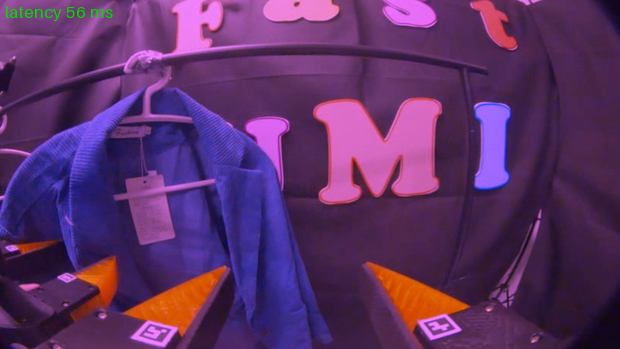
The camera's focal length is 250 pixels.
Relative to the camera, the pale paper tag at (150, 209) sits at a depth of 0.25 metres.
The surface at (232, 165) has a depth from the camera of 0.28 metres.
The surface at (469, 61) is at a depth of 0.58 metres.
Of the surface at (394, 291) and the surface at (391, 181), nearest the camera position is the surface at (394, 291).
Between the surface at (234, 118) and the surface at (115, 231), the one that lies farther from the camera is the surface at (234, 118).
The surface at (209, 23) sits 0.59 metres from the camera.
